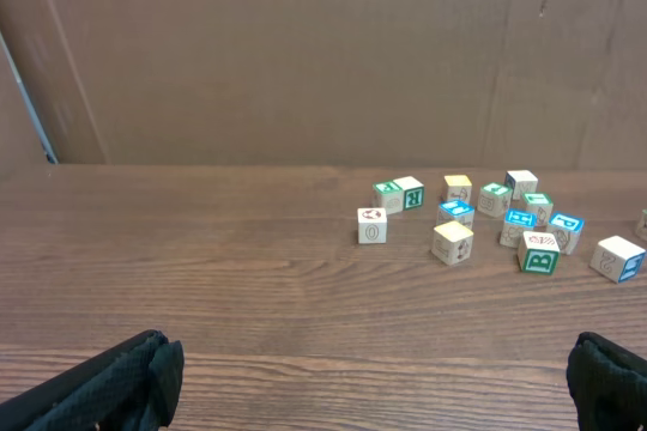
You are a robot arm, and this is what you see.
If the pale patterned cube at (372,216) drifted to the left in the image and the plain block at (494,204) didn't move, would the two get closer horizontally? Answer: No.
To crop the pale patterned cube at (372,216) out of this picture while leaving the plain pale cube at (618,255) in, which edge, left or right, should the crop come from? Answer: Left.
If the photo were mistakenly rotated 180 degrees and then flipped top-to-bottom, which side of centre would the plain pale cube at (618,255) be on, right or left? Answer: Left.
